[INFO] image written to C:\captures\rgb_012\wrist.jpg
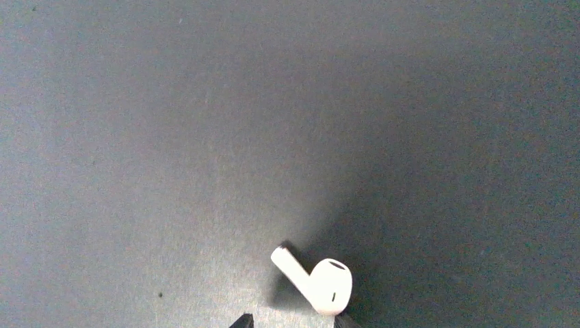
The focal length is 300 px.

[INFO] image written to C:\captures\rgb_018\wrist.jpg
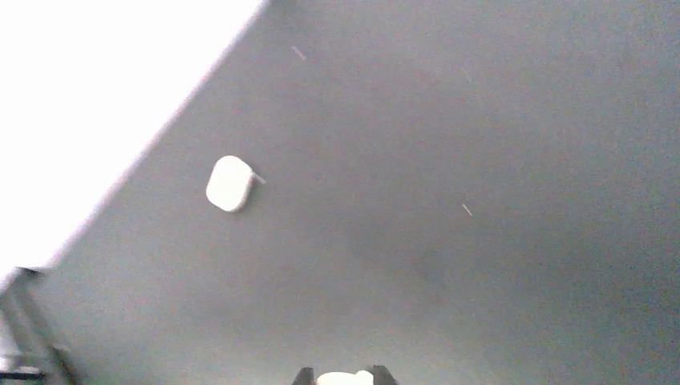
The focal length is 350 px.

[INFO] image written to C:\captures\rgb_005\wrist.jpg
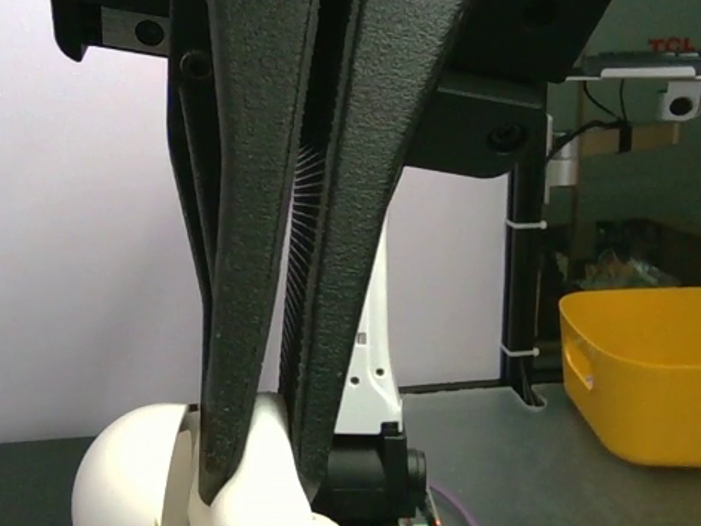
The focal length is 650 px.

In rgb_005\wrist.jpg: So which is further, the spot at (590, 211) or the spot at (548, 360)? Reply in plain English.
The spot at (590, 211), by depth.
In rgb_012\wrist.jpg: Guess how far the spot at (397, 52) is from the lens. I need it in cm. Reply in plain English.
Looks like 10cm.
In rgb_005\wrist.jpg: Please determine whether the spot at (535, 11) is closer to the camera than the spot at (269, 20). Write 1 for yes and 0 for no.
0
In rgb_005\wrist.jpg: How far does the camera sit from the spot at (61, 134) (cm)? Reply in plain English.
Estimated at 66cm.
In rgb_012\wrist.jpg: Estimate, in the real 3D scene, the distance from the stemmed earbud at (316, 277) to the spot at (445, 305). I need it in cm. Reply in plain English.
Looks like 4cm.
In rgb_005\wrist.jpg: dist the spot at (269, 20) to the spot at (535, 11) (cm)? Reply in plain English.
Straight line: 6cm.
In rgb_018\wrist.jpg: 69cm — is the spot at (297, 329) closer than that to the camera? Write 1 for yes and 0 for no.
1
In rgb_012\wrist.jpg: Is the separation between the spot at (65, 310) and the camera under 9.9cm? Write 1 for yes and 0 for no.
0
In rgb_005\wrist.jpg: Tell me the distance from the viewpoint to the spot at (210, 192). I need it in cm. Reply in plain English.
Looks like 10cm.
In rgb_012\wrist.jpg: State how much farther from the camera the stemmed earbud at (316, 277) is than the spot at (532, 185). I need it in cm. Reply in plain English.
2cm behind.
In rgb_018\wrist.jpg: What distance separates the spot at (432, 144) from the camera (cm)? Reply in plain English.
About 36cm.
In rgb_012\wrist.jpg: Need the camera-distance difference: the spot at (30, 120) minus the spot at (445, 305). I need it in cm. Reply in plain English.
About 7cm further away.
